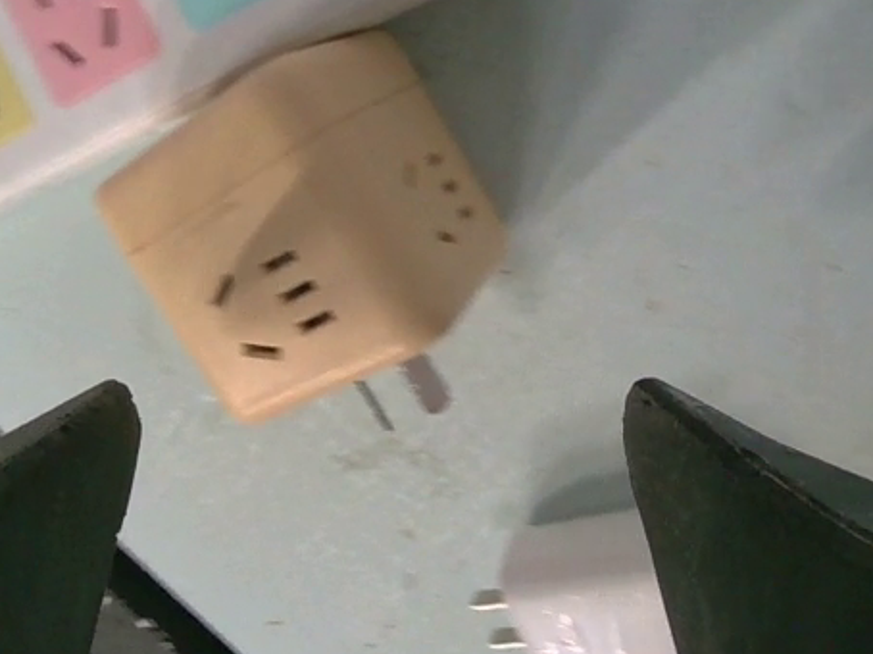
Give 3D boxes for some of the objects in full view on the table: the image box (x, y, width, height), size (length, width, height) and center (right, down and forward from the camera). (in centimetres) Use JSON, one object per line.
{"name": "beige outlet adapter", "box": [98, 33, 408, 388], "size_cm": [5.6, 5.2, 5.7], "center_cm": [-2.3, -2.4, 17.3]}

